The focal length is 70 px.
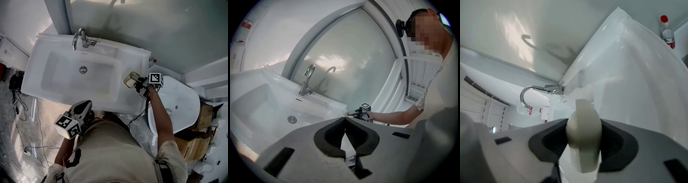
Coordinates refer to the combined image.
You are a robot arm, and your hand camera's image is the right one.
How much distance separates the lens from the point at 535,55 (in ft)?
1.480

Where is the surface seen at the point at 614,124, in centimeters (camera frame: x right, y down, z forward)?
(5.0, 4.4, 7.9)

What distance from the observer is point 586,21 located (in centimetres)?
22.9

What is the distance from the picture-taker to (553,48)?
38.9cm

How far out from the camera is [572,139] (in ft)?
0.276

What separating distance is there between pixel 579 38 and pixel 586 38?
35mm

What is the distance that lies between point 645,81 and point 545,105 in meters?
1.706

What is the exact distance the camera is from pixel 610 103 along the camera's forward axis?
0.540ft

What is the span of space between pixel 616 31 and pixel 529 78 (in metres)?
0.784

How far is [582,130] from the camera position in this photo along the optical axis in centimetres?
8.0

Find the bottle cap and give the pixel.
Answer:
(663, 19)

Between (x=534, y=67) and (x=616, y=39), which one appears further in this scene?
(x=534, y=67)

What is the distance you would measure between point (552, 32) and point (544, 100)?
3.080ft

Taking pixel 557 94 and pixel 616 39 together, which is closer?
pixel 616 39

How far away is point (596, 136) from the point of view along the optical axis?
0.260 ft

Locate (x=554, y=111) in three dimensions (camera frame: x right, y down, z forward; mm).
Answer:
(-198, 203, 714)

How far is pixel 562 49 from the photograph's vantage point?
0.394m

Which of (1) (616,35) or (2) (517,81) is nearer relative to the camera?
(1) (616,35)
